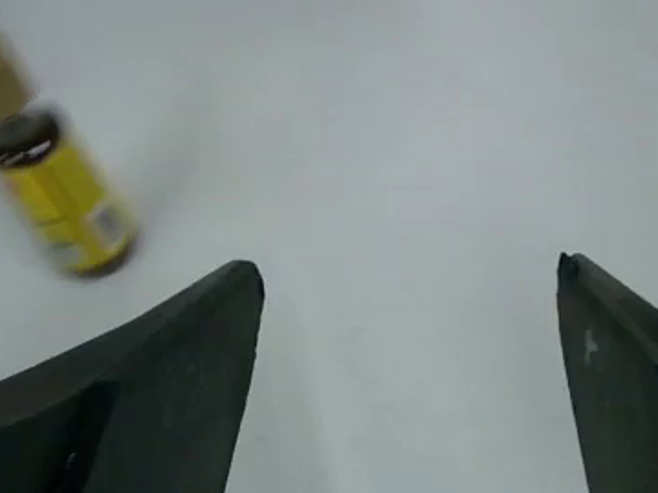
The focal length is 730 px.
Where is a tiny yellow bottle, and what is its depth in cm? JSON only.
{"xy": [77, 217], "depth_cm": 35.1}
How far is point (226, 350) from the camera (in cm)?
12.5
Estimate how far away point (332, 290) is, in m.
0.394
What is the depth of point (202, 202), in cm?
42.3
